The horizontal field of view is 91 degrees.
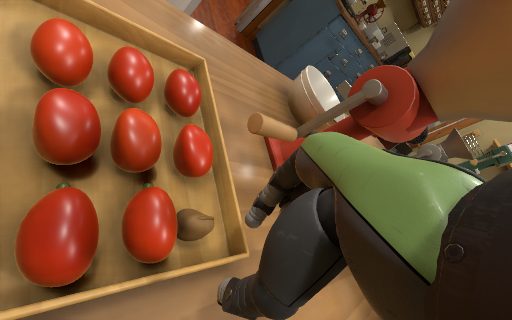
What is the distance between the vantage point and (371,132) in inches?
13.92

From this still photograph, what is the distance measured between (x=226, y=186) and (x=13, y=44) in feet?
0.682

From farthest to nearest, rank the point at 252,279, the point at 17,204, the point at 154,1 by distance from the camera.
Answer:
the point at 154,1, the point at 17,204, the point at 252,279

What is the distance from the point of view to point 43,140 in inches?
6.16

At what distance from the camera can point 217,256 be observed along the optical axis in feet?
0.814

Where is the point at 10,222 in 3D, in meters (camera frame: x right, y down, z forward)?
(-0.146, 0.037, 0.151)

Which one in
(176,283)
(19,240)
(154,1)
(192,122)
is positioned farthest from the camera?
(154,1)

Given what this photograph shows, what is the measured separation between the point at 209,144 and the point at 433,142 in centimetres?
339.9

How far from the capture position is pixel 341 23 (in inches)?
84.79

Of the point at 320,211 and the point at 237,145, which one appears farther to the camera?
the point at 237,145

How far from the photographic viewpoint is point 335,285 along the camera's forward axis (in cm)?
38.8

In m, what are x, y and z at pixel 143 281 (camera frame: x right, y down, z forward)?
(-0.074, 0.080, 0.168)

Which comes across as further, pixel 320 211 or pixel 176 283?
pixel 176 283

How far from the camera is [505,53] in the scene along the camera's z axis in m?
0.222

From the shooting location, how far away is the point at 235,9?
278.8 centimetres

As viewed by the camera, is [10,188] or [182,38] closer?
[10,188]

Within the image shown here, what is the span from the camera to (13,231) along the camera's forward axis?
151 mm

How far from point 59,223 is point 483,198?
176mm

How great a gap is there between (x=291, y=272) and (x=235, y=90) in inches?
14.07

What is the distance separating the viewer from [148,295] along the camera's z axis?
19.4 centimetres

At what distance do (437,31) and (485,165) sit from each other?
1.144 metres

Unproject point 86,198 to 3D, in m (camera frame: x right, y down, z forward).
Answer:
(-0.104, 0.024, 0.156)

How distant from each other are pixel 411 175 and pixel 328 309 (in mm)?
355
